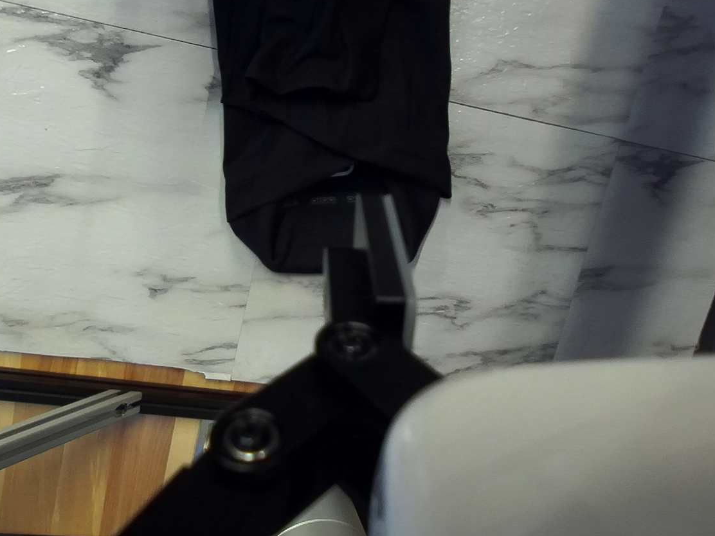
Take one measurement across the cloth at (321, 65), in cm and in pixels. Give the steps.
True size ≈ 18.7 cm
Edges: (219, 65), (449, 65)
Size in the image = 449 − 219 = 230 px
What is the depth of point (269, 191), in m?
0.539
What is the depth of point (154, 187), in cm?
54.6
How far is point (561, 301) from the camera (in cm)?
64.3
